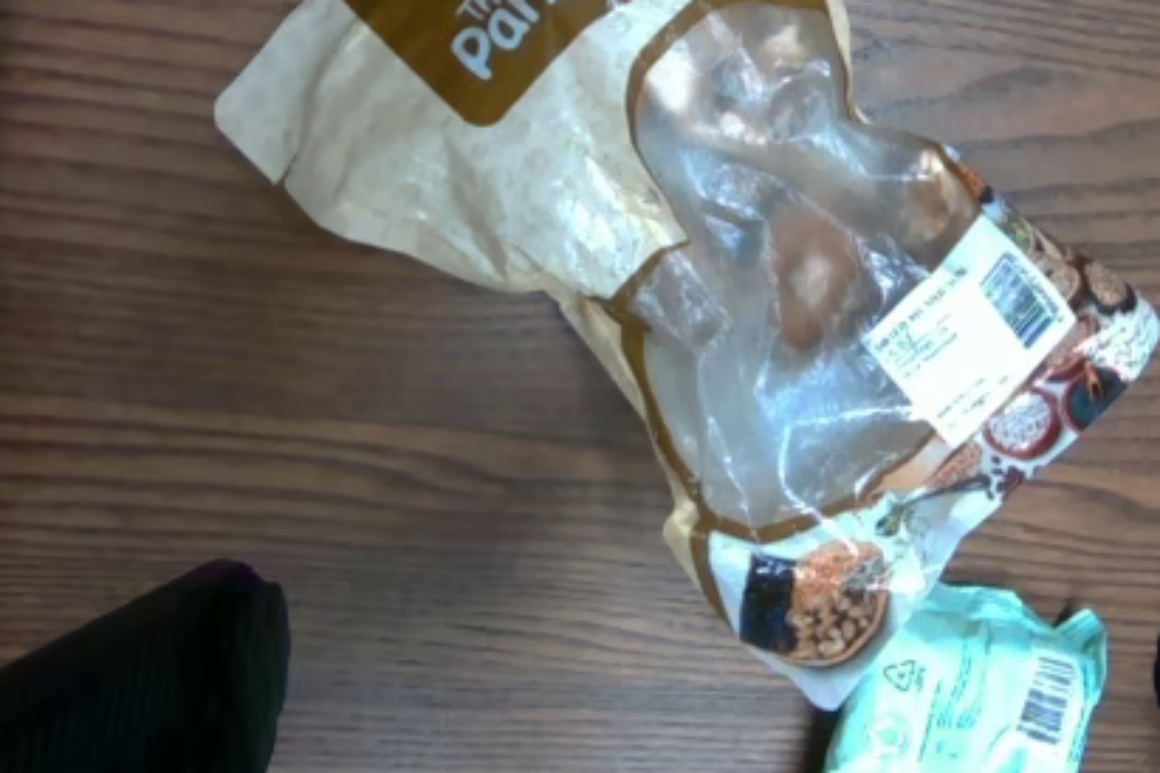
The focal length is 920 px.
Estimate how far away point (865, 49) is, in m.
0.261
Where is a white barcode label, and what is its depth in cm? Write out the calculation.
Pixel: (966, 337)
Edges: (909, 395), (1033, 268)
Size in the image = √((1033 - 909)² + (395 - 268)²) = 177 px
True size ≈ 4.6 cm
Depth = focal length × true size / size in the image = 920 × 4.6 / 177 = 23.9 cm
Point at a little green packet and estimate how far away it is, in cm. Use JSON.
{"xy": [977, 695], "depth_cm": 25.8}
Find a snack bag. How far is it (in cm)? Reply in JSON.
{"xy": [537, 105], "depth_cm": 19.9}
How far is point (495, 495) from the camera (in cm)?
25.2
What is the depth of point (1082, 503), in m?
0.284
